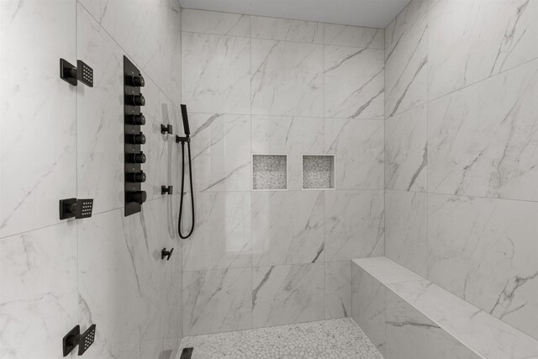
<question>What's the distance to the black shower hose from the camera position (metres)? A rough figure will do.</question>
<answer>2.0 m</answer>
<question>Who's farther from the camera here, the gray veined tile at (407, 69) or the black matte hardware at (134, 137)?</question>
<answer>the gray veined tile</answer>
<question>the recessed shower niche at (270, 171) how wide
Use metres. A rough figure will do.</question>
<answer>0.4 m</answer>
